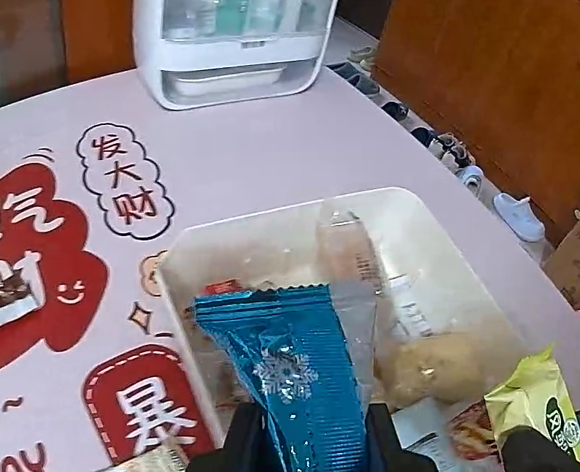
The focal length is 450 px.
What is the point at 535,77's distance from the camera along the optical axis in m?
1.572

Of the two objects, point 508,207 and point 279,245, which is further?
point 508,207

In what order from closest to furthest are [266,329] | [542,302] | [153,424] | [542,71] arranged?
1. [266,329]
2. [153,424]
3. [542,302]
4. [542,71]

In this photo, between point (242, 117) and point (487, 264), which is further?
point (242, 117)

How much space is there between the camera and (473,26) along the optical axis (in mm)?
1733

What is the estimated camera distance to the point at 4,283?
368 mm

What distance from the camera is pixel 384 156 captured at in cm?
59.9

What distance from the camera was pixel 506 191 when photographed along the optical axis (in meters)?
1.862

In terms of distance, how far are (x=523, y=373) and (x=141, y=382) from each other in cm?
29.4

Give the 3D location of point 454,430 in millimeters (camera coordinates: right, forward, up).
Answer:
(123, 294, -141)

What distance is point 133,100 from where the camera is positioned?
602mm

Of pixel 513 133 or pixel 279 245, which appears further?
pixel 513 133

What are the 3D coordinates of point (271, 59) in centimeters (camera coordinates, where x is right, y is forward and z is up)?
(-2.5, 57.5, 23.9)

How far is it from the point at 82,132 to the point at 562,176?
5.752ft

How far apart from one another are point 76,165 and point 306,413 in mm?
494

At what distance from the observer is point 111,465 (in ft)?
0.940

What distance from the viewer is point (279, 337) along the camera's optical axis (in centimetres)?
10.9

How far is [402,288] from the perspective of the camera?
0.432m

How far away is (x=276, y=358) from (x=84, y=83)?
0.664 m

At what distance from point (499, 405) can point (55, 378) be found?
1.097 ft

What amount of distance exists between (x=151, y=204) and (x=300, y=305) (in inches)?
15.33

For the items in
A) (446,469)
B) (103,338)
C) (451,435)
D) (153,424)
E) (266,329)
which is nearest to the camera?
(266,329)

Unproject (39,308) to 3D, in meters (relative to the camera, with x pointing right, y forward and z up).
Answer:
(-0.231, 0.363, -0.059)
